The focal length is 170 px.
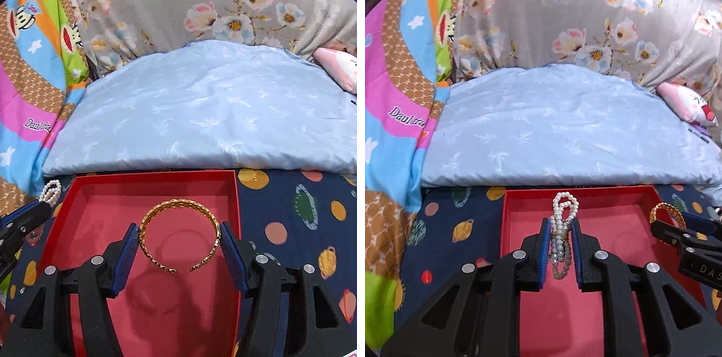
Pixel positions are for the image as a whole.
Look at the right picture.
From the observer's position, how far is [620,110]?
534 millimetres

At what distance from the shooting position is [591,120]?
42.9cm

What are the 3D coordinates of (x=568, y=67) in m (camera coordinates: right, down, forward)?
(0.124, -0.624, 0.791)

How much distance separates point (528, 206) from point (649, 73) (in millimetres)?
1102

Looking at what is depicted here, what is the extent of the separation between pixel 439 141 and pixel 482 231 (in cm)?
22.6

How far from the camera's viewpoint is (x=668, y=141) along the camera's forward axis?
0.413 metres

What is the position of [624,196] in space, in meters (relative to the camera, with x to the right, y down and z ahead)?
(0.133, 0.030, 0.253)

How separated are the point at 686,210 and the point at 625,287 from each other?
35.2 cm

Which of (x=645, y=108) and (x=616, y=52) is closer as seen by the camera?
(x=645, y=108)

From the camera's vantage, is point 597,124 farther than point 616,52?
No

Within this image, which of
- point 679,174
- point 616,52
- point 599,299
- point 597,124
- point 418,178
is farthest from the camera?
point 616,52

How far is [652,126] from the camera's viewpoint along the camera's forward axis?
18.69 inches

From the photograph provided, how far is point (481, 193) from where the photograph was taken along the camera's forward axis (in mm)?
280

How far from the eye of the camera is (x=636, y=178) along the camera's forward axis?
0.947 ft

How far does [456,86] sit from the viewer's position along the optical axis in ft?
1.930

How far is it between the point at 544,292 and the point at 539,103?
48.1 cm

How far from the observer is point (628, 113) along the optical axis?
20.86 inches
